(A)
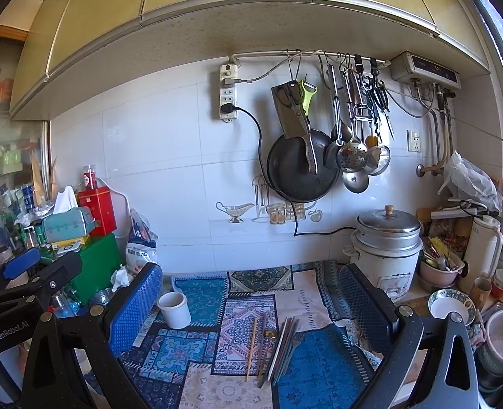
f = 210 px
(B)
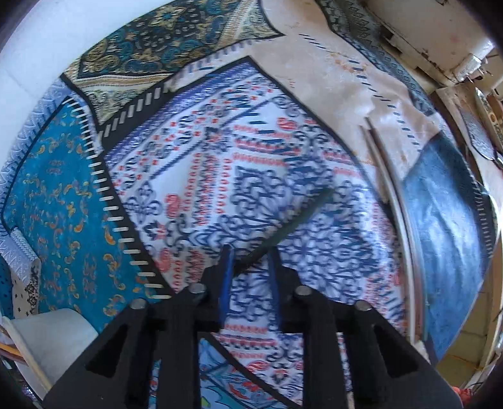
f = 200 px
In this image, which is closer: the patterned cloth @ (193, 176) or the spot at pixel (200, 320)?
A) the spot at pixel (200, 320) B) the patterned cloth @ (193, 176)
A
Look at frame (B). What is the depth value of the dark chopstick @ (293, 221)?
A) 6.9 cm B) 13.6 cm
B
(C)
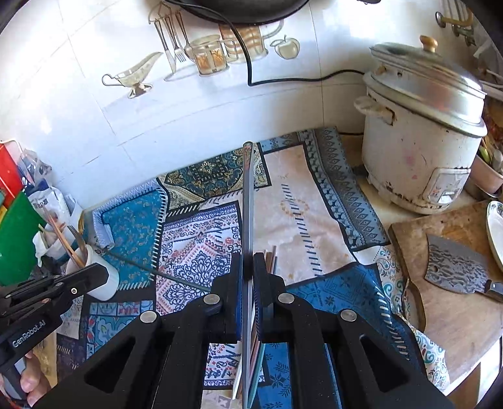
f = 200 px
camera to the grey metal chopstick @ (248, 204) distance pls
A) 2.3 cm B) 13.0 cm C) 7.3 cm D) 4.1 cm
B
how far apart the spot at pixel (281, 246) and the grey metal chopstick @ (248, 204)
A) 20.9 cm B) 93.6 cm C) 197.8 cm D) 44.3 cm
A
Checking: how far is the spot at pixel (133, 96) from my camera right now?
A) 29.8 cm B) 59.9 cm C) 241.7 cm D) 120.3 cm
A
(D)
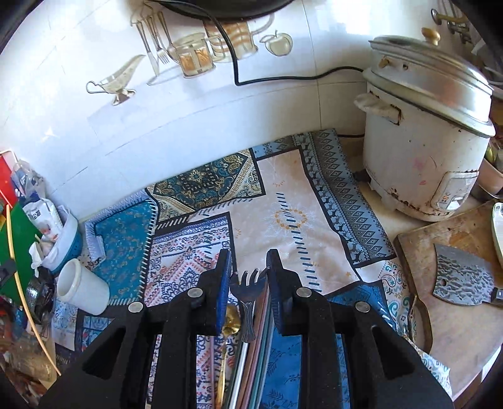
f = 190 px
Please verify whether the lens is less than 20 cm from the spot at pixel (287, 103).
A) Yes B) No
B
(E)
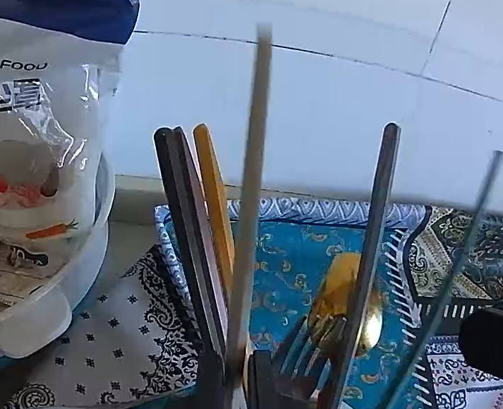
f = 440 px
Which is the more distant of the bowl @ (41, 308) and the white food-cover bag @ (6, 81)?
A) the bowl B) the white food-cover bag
A
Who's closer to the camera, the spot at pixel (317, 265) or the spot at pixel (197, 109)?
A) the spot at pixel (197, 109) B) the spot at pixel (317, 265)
A
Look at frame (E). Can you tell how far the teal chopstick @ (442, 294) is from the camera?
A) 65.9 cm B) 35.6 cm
B
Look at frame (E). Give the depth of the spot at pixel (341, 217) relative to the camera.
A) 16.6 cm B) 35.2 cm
B
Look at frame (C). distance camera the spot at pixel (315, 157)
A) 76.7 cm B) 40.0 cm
B
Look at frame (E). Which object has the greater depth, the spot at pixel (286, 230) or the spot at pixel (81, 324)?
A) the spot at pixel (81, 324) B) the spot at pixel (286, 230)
B
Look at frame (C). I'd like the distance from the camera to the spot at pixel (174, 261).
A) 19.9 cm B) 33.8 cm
B
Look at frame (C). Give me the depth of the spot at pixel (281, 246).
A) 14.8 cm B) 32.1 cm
B
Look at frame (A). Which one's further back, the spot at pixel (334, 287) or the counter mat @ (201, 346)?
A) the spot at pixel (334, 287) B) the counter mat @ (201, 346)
A
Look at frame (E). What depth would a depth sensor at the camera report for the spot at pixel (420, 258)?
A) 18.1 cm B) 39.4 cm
B
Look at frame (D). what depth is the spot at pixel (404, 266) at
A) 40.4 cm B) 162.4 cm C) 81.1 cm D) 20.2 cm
D
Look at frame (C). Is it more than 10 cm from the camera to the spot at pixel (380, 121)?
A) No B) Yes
B
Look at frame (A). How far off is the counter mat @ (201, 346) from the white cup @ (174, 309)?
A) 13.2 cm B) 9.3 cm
A
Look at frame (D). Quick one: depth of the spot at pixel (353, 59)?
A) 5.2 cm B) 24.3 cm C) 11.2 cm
B
